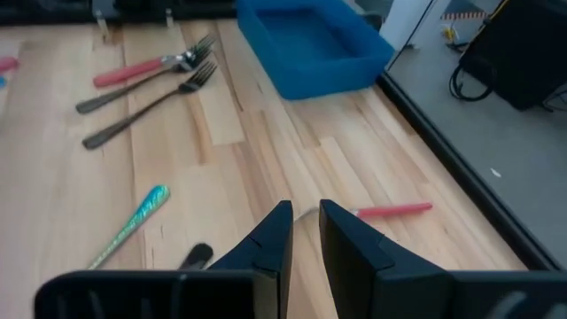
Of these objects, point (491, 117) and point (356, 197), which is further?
point (491, 117)

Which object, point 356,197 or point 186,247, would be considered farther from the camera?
point 356,197

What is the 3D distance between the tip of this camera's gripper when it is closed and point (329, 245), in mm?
22

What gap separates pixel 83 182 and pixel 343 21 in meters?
0.480

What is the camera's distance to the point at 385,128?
425 mm

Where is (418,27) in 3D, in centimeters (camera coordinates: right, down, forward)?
(105.3, -103.1, 218.5)

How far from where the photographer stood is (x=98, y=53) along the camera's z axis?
17.01 inches

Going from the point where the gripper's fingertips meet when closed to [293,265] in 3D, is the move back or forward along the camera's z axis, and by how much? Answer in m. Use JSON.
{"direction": "forward", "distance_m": 0.172}

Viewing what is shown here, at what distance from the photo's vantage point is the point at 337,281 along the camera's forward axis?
0.268 ft

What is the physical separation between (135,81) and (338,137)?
298 millimetres

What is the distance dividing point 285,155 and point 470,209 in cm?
24.2

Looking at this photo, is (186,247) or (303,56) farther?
(303,56)

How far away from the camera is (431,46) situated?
234.9 cm

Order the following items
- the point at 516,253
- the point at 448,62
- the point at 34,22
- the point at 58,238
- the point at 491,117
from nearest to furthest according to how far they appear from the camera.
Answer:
the point at 58,238
the point at 516,253
the point at 34,22
the point at 491,117
the point at 448,62

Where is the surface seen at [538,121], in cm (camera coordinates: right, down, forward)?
(172.8, -26.4, 190.9)

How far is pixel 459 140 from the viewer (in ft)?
5.554

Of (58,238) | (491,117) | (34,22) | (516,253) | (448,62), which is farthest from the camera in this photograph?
(448,62)

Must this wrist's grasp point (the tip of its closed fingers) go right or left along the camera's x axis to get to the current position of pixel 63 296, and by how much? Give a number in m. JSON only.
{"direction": "left", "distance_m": 0.038}

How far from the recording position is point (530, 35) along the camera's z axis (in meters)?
1.731

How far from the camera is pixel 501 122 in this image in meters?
1.851

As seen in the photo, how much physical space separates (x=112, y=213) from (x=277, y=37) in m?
0.406

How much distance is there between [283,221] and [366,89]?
43.7cm

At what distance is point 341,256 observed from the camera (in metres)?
0.078

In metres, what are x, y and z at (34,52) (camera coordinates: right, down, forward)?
(-0.360, -0.158, 0.413)

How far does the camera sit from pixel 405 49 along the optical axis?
226.7 centimetres

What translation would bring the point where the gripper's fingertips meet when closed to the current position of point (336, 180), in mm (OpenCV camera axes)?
(56, 5, 244)

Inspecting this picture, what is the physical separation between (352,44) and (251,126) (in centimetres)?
26.6
